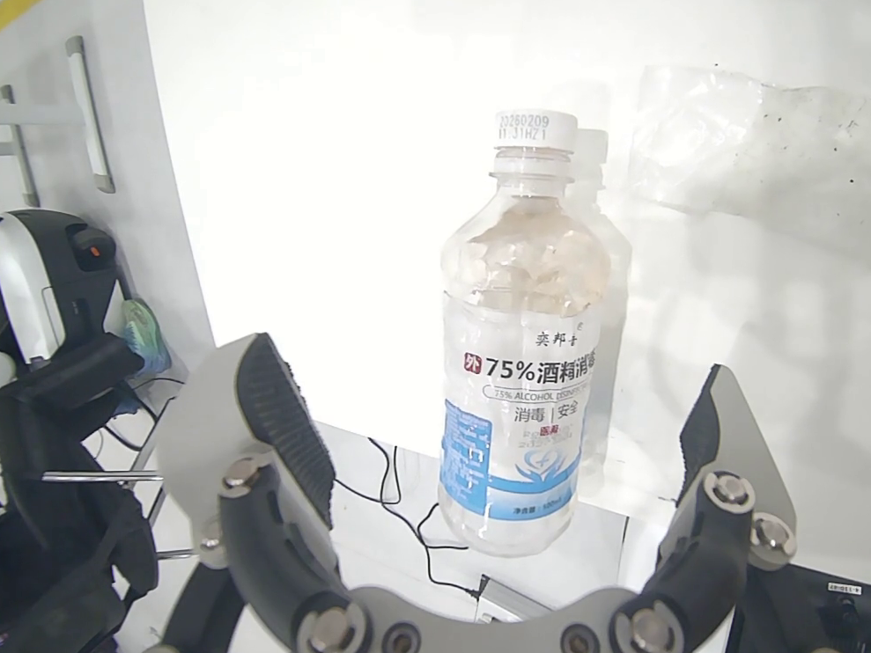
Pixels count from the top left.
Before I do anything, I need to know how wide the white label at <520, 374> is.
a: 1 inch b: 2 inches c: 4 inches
b
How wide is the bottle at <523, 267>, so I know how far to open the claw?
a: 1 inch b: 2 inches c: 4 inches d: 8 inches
b
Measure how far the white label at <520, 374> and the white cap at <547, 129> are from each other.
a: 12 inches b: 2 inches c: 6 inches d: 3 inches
d
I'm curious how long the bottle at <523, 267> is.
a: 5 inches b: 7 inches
b
